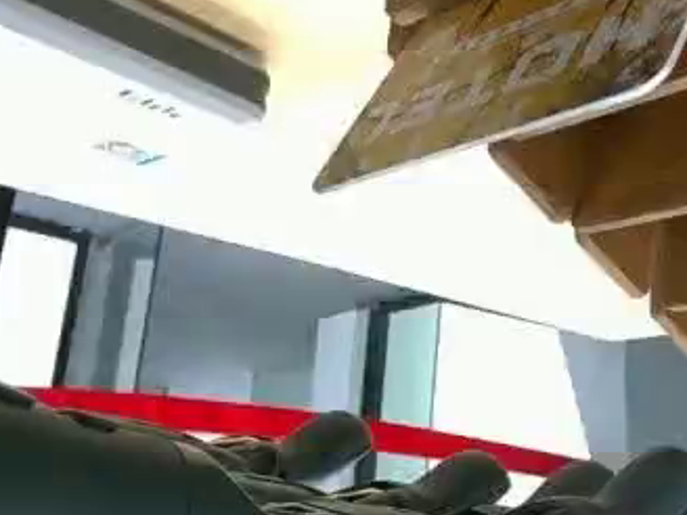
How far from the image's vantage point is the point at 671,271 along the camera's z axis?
0.177m

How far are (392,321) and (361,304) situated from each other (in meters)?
0.172

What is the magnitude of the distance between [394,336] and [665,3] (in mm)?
3965

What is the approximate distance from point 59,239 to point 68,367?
47.1 centimetres

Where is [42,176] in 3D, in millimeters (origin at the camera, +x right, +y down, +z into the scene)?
(-154, -42, 499)

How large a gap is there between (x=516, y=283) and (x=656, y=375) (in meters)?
1.018

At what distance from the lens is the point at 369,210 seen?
49.7 cm

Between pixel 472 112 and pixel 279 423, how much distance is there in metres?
1.267

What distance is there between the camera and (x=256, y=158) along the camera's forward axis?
0.442 m

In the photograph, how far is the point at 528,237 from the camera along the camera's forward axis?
516 mm

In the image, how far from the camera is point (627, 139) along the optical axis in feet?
0.532

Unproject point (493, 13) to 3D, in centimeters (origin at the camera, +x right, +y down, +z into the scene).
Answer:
(2.0, -3.3, 12.0)

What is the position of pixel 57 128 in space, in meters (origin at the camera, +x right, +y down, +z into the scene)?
(-0.104, -0.048, 0.353)

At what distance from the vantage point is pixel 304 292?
157.92 inches

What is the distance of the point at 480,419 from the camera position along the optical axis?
3.728 meters

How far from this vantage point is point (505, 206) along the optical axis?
0.468 metres

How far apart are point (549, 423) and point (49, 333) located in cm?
207.4

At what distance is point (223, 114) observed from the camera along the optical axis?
32.6cm
